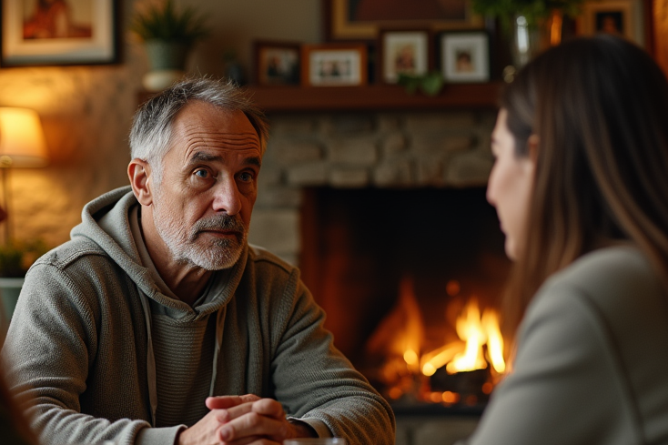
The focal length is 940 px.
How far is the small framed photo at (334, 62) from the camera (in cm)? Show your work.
Opposite edges: (301, 64), (367, 64)
Physical size ≈ 27.4 cm
Size in the image = 367 − 301 = 66 px
Distance = focal length × physical size / size in the image = 940 × 27.4 / 66 = 390.2 cm
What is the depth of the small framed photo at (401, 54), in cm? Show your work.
Opposite edges: (394, 30), (394, 83)
Physical size ≈ 21.7 cm
Size in the image = 83 − 30 = 53 px
Distance = focal length × physical size / size in the image = 940 × 21.7 / 53 = 384.9 cm
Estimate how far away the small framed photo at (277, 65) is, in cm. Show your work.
Opposite edges: (254, 62), (300, 62)
Physical size ≈ 19.6 cm
Size in the image = 300 − 254 = 46 px
Distance = focal length × physical size / size in the image = 940 × 19.6 / 46 = 400.5 cm
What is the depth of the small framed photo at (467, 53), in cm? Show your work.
Opposite edges: (464, 31), (464, 82)
Physical size ≈ 21.0 cm
Size in the image = 82 − 31 = 51 px
Distance = focal length × physical size / size in the image = 940 × 21.0 / 51 = 387.1 cm
